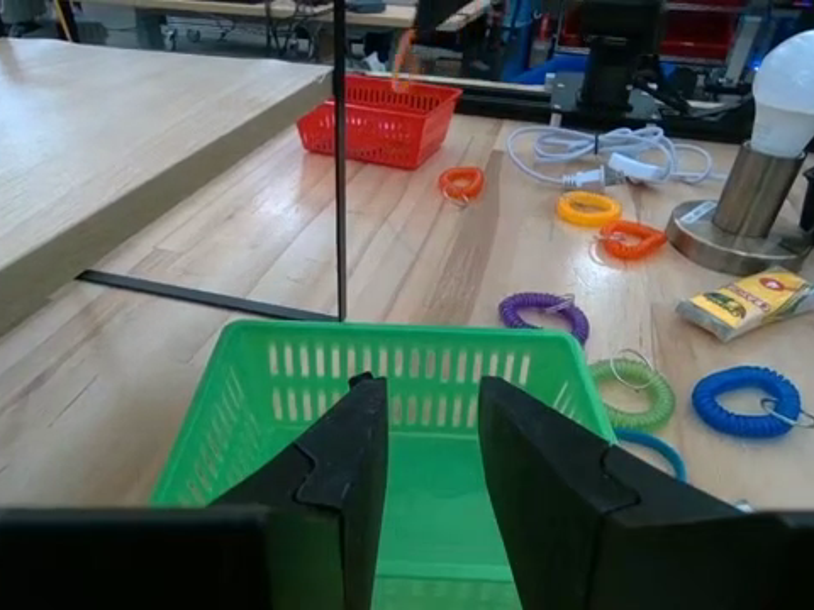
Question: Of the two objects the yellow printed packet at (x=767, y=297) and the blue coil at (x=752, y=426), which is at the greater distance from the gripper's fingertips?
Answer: The yellow printed packet

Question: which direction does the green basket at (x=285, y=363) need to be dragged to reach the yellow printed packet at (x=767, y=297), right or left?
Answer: Right

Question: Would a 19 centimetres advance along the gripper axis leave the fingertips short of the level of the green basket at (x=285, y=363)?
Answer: No

